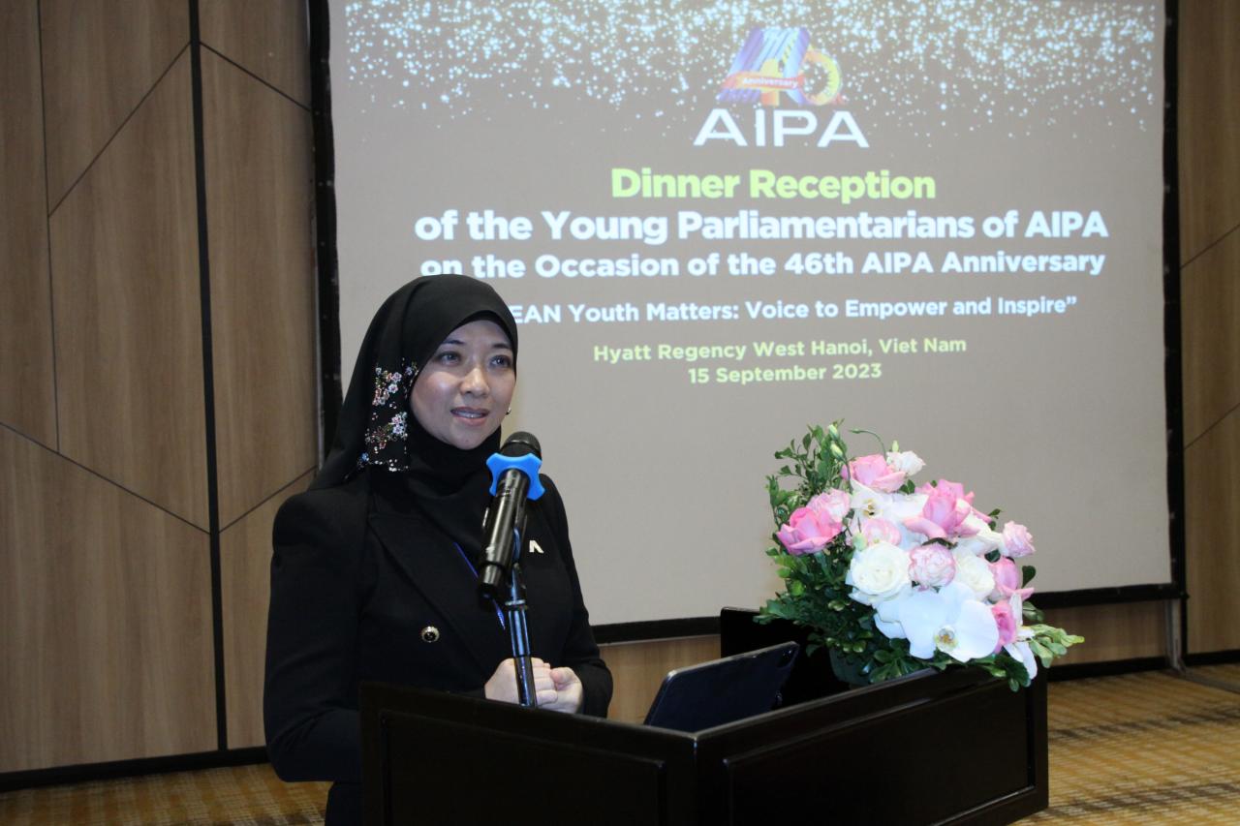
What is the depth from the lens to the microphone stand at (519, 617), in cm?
139.2
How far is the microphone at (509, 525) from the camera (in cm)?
138.5
